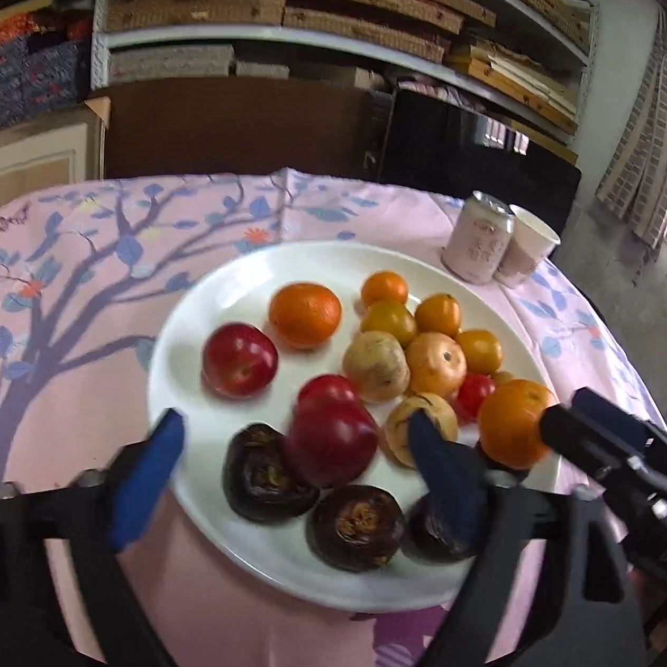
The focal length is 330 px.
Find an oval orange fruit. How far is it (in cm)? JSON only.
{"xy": [304, 312], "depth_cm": 19.0}
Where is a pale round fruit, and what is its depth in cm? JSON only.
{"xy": [374, 364], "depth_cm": 16.7}
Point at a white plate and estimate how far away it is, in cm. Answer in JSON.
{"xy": [234, 293], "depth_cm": 21.7}
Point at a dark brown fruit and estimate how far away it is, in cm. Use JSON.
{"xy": [260, 489], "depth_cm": 12.2}
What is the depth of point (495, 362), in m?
0.195
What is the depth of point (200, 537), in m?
0.126
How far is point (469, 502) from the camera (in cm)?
6.7
